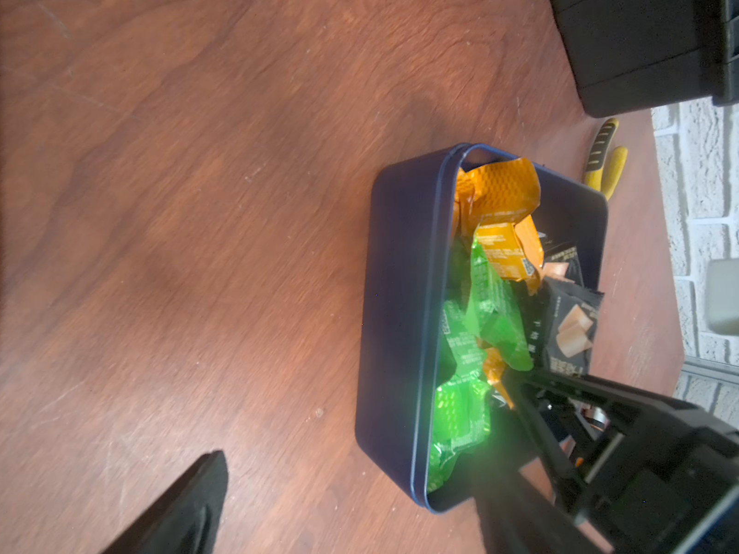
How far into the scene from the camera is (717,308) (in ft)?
2.10

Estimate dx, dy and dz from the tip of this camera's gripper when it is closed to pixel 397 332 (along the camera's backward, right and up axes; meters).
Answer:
(-0.074, 0.020, 0.024)

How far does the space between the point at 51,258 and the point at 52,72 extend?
6.1 centimetres

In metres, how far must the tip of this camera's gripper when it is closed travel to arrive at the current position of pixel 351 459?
0.13

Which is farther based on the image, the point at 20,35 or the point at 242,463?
the point at 242,463

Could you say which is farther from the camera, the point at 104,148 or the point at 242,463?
the point at 242,463

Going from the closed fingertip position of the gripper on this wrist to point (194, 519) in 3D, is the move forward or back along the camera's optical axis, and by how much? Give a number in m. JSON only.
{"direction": "back", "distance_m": 0.024}

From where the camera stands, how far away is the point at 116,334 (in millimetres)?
122

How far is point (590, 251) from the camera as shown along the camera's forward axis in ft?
0.86

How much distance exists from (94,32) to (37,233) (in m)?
0.07

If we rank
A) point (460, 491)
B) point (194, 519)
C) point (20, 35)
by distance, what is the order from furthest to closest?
1. point (460, 491)
2. point (20, 35)
3. point (194, 519)

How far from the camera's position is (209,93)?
13.3 cm

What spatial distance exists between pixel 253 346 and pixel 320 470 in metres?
0.09

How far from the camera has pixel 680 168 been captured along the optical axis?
51.0 cm

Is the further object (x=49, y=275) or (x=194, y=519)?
(x=49, y=275)

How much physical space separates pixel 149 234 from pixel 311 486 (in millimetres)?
163

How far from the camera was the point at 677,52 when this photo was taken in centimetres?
25.7

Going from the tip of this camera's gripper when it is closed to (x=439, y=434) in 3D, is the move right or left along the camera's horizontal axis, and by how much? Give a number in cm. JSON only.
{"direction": "right", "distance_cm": 4.6}

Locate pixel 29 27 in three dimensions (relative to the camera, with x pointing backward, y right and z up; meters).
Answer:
(-0.099, -0.115, 0.079)

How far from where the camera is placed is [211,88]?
0.13 metres

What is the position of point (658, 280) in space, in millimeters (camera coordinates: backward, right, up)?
(-565, 497, -6)

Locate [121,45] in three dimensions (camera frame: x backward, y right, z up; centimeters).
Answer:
(-11.4, -9.5, 8.2)

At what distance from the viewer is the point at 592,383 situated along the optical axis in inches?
7.85

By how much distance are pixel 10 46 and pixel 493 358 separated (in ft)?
0.86

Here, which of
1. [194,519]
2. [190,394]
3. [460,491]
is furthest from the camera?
[460,491]

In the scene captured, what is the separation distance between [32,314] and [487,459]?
0.842ft

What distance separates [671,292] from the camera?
0.62 metres
